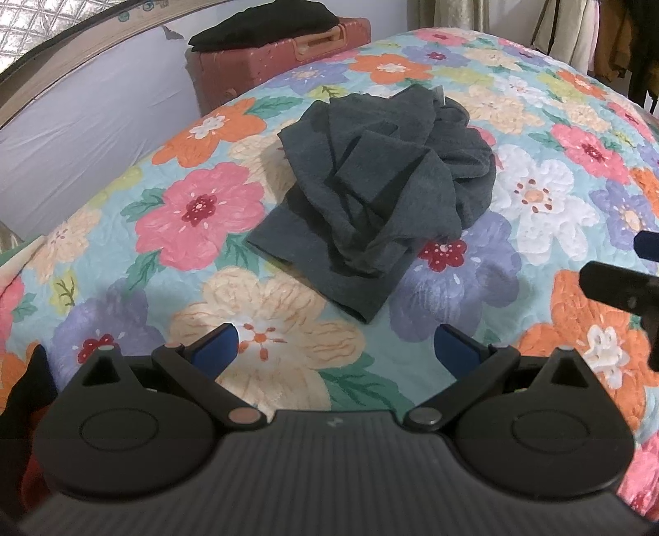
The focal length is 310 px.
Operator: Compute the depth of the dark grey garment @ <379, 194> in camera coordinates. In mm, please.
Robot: 247 mm or so.
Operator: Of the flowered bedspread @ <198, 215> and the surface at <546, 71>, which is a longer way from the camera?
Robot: Probably the surface at <546, 71>.
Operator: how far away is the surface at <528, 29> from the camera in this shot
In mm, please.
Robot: Roughly 958 mm.
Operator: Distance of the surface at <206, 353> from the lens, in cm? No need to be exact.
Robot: Looks like 11 cm.
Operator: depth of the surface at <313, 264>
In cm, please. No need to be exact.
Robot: Close to 25 cm.
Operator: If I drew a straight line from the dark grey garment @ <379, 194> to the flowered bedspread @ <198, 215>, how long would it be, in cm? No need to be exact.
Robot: They're about 20 cm apart.
